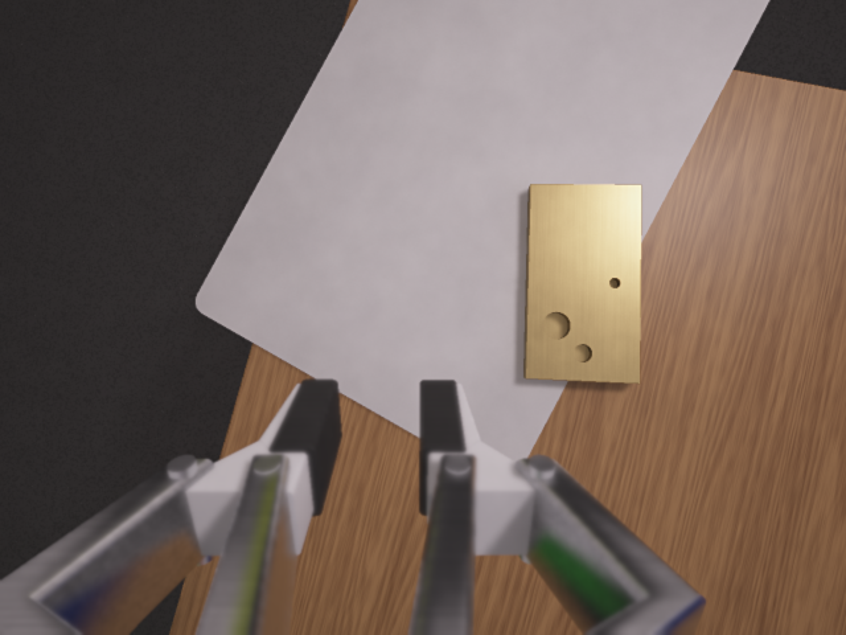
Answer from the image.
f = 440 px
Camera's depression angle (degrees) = 83°
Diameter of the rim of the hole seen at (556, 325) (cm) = 2 cm
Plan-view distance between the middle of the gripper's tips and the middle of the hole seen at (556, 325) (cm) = 9 cm
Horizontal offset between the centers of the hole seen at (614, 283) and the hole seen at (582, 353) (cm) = 5 cm
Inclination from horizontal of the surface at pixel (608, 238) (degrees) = 0°
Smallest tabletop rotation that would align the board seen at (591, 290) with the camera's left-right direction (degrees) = 88°
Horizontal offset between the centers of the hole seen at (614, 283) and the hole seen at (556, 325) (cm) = 5 cm
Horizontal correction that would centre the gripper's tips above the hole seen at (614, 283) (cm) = 14 cm
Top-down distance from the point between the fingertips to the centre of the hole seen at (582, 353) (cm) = 10 cm
